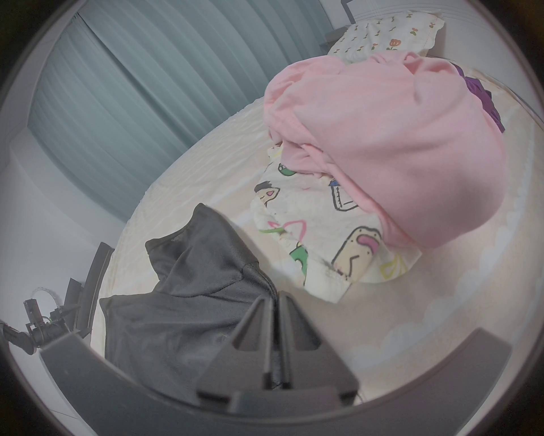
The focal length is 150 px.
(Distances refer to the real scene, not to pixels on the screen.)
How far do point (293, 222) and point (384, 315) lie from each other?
3.25 inches

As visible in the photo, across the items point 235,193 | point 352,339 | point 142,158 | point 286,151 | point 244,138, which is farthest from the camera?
point 142,158

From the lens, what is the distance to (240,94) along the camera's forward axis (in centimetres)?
95.4

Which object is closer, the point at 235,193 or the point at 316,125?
the point at 316,125

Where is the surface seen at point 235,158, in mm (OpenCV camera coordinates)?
(-78, -131, 300)

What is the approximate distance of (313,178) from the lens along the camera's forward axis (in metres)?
0.115

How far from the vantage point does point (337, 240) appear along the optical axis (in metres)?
0.073

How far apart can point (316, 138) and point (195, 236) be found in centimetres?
18.2

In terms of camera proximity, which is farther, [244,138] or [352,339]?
[244,138]

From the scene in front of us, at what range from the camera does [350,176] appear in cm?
7.8

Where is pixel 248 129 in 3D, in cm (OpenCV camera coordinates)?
(-6.9, -26.4, 39.3)

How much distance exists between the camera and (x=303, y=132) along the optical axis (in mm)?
102

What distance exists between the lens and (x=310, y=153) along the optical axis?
0.109 metres

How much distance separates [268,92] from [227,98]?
47.74 inches

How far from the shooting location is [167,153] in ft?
3.868

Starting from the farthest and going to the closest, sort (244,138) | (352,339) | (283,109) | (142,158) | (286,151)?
1. (142,158)
2. (244,138)
3. (286,151)
4. (283,109)
5. (352,339)

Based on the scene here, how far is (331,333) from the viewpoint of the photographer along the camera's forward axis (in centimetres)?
7.3

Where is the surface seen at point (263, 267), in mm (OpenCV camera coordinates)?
(-7, 42, 124)

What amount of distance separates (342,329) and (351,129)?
0.113 m

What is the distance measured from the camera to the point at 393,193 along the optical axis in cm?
5.8

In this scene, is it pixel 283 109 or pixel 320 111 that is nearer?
pixel 320 111

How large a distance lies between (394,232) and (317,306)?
0.219 ft

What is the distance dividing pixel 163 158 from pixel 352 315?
173.8 cm
